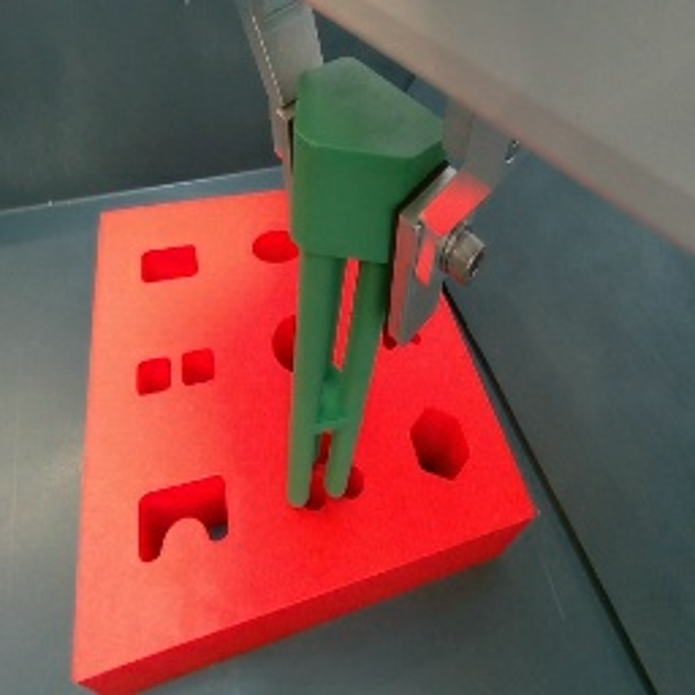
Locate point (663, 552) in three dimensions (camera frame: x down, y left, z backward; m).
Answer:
(0.090, -0.188, -0.244)

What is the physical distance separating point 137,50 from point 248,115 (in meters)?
0.099

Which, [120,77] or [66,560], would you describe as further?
[120,77]

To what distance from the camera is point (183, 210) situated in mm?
313

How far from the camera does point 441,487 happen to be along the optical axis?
0.763 ft

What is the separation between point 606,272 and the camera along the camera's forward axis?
291 mm

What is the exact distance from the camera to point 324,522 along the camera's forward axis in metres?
0.215

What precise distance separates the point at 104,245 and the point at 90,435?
0.371 ft

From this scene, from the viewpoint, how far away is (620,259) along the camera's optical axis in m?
0.287

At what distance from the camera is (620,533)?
0.259 m

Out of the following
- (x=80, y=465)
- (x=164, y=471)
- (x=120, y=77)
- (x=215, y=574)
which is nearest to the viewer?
(x=215, y=574)

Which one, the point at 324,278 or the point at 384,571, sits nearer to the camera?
the point at 324,278

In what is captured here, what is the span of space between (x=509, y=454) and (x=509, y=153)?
18.4 centimetres

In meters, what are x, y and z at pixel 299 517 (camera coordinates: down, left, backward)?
(0.065, 0.020, -0.215)

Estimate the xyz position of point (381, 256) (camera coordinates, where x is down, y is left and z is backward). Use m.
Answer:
(-0.020, -0.012, -0.124)

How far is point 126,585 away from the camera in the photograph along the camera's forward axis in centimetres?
19.0

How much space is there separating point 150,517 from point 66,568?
2.55 inches

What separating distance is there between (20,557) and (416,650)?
226 mm

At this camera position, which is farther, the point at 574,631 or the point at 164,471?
the point at 574,631

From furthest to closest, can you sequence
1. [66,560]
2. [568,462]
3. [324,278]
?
[568,462] > [66,560] > [324,278]

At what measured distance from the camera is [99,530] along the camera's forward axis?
0.656 feet

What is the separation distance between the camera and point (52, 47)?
0.322 metres
